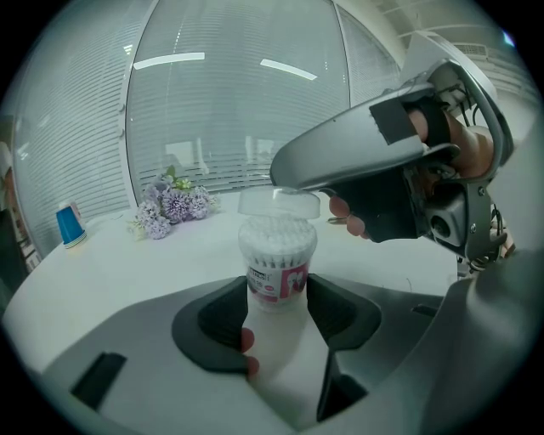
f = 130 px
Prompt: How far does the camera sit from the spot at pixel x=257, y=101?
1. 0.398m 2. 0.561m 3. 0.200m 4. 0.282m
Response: 1.

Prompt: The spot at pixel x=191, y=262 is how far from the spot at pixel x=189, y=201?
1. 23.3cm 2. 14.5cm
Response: 2.

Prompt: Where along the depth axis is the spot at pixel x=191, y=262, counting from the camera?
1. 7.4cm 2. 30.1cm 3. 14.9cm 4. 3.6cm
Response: 3.

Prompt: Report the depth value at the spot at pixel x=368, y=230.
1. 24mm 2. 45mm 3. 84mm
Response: 3.

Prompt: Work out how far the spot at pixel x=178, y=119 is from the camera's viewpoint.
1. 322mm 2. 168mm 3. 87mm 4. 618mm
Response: 1.

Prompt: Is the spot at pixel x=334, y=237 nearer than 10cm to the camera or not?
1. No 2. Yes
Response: 1.

